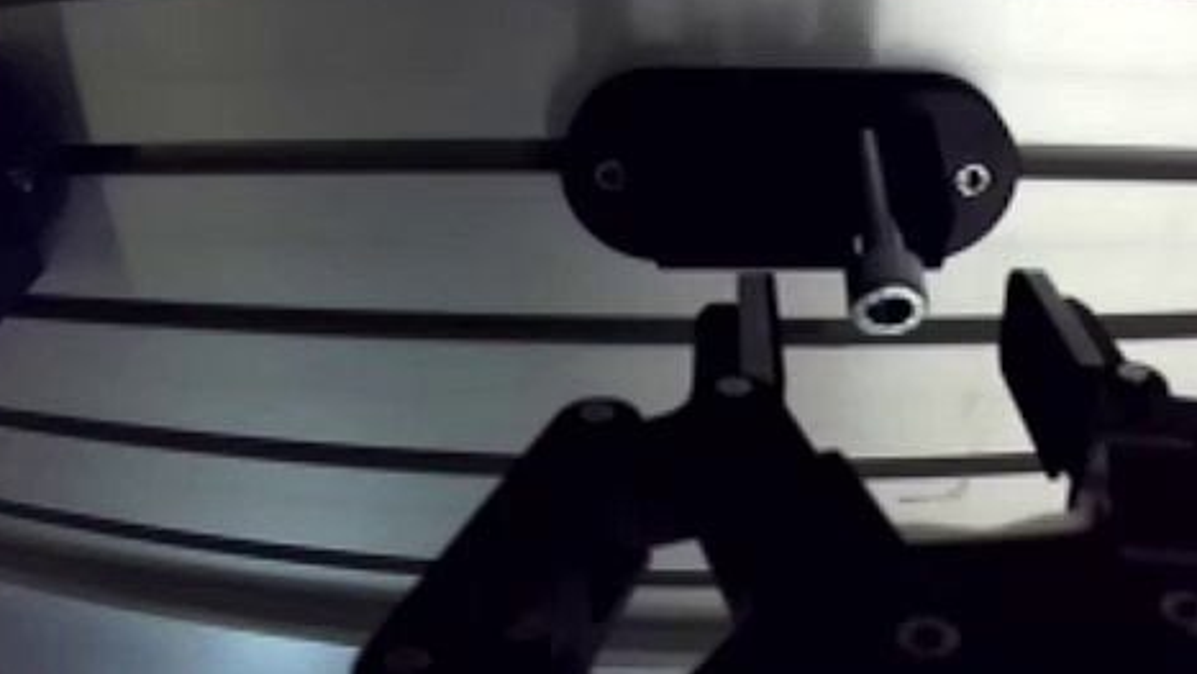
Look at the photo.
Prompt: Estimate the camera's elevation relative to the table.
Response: The camera is at 207 mm.

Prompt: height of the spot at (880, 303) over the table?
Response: It's 50 mm up.

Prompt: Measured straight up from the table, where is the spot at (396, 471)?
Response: Its height is 0 mm.

